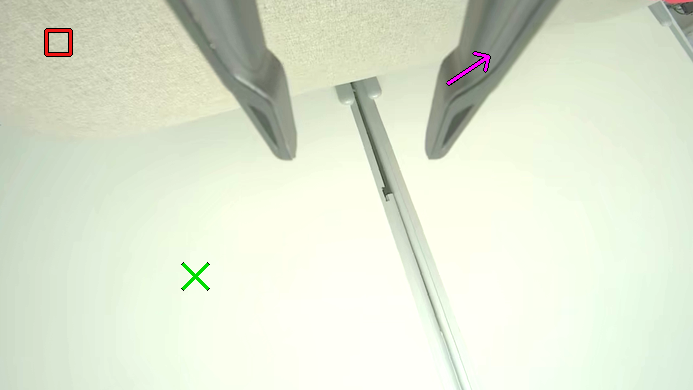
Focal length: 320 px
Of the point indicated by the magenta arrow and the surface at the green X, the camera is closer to the point indicated by the magenta arrow.
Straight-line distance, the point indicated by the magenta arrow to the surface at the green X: 731 mm.
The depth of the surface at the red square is 275 mm.
